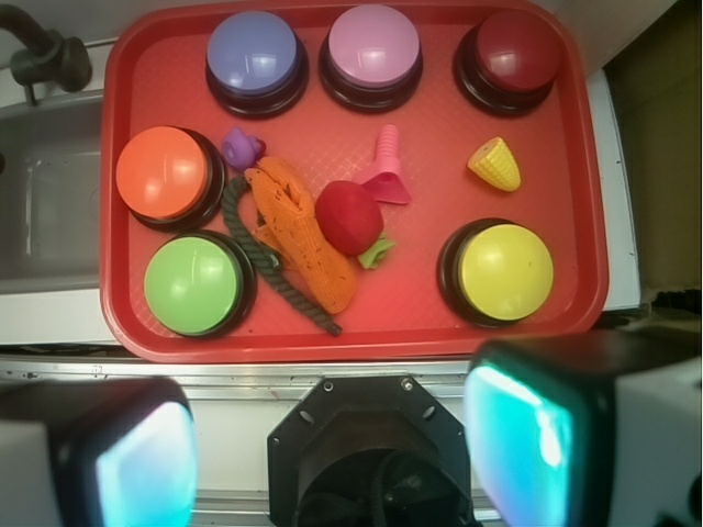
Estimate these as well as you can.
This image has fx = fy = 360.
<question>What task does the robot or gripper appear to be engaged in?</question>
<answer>Handling small objects on a tray</answer>
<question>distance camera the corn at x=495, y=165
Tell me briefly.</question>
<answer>The camera is 274 millimetres from the corn at x=495, y=165.</answer>
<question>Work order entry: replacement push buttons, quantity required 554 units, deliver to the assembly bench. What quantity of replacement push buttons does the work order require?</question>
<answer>554 units</answer>
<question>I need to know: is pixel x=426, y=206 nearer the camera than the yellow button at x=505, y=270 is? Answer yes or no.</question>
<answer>No</answer>
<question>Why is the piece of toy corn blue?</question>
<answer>The toy corn is not blue; it is yellow.</answer>
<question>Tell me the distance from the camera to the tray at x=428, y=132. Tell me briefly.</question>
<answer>Depth: 303 millimetres.</answer>
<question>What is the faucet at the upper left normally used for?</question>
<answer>It is normally used to dispense water into a sink.</answer>
